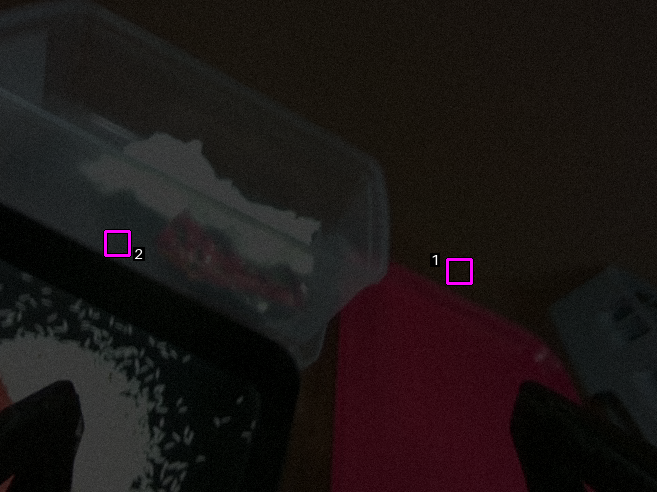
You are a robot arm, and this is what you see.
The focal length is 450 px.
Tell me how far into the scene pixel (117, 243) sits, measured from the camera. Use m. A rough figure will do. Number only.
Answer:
0.31
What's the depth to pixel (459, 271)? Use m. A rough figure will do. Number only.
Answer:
0.61
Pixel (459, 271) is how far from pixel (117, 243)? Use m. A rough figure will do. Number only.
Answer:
0.45
